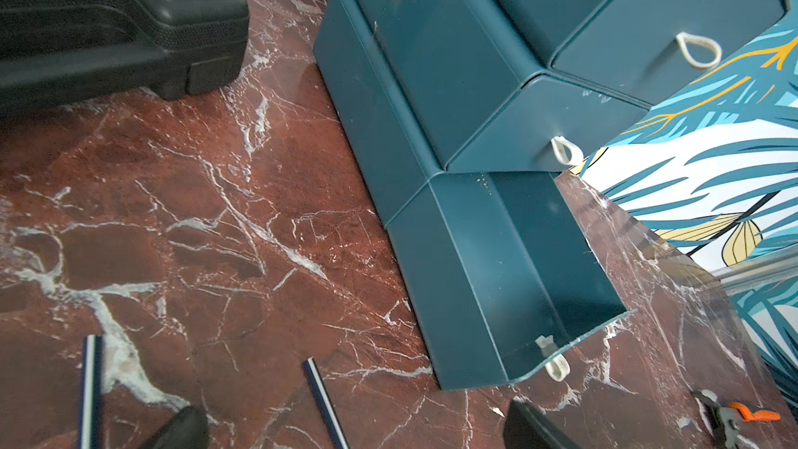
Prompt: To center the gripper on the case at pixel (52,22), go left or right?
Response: left

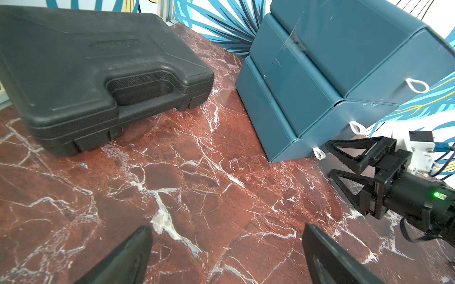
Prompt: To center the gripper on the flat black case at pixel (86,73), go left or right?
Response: left

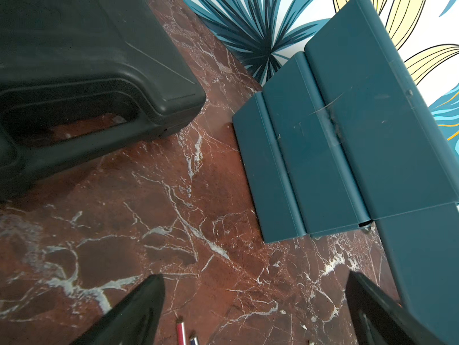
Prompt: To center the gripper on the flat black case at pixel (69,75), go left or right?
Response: left

